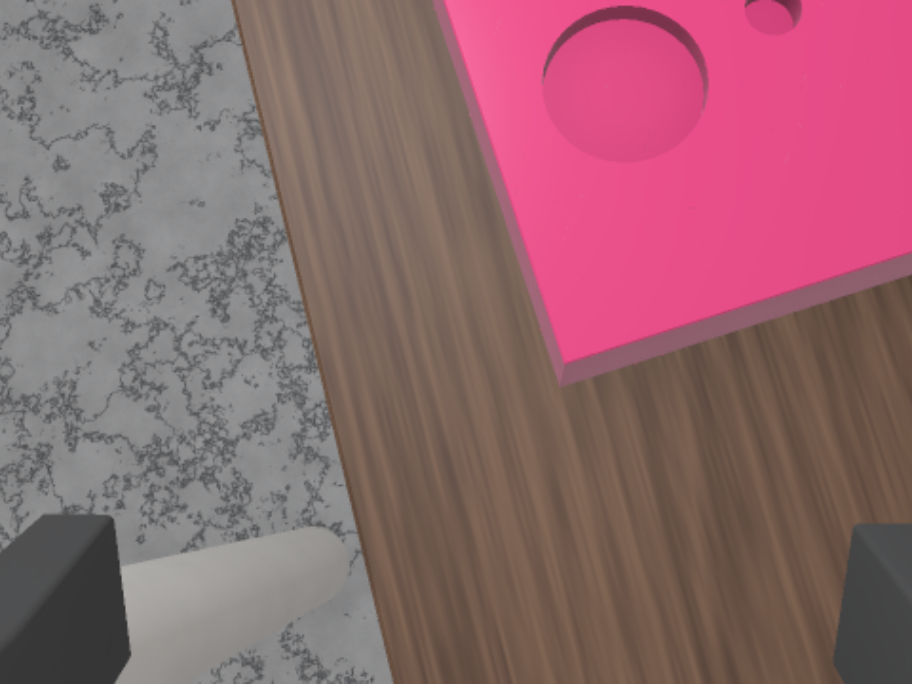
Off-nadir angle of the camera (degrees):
10
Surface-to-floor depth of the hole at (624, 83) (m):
0.008
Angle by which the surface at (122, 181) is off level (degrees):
0
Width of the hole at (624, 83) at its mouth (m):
0.049
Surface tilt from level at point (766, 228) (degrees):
0
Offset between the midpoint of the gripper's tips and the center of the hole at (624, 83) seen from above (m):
0.134
